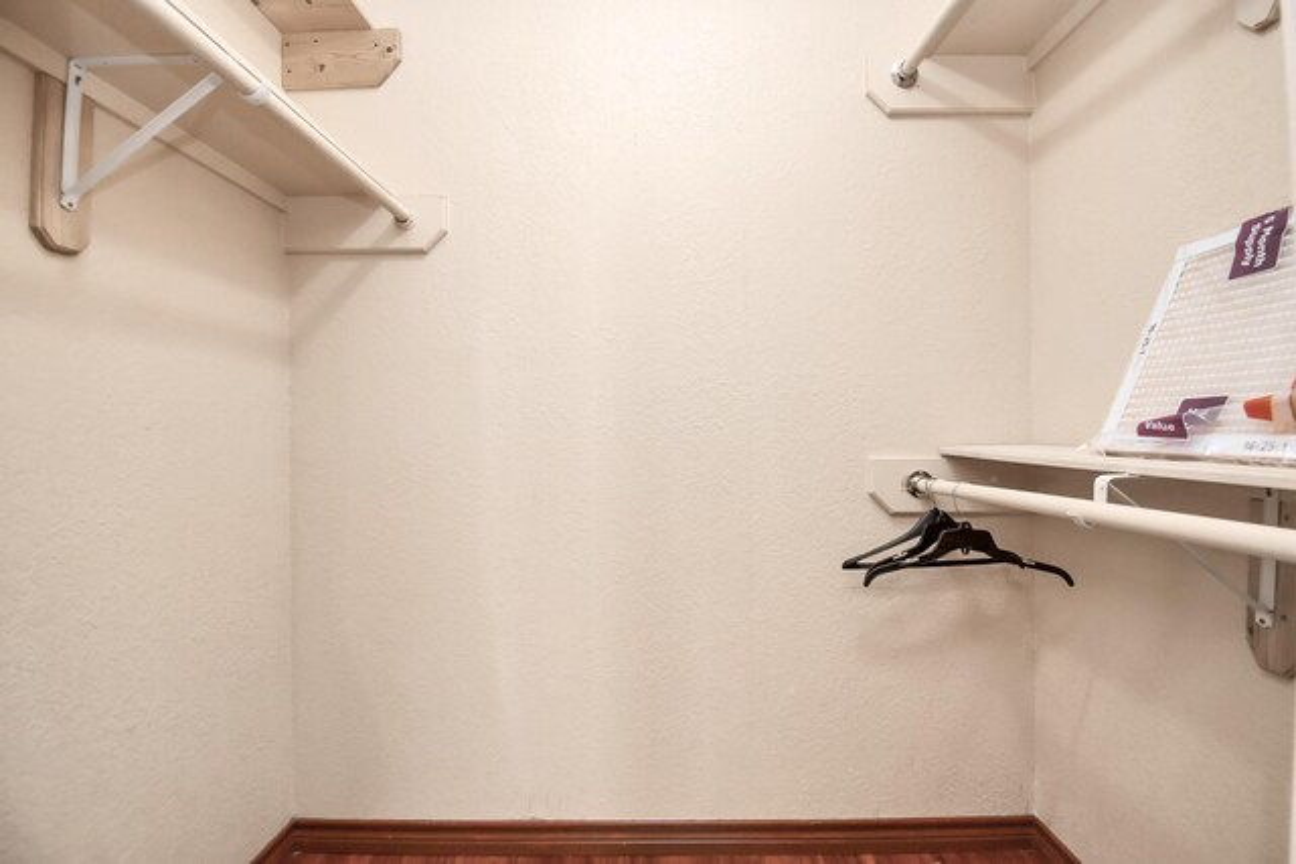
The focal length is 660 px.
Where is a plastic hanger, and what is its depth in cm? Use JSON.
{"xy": [964, 547], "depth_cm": 134.2}
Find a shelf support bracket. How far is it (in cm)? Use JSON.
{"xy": [128, 144], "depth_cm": 102.6}
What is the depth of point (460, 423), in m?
1.569
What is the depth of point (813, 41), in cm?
155.2
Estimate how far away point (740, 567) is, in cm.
156.1
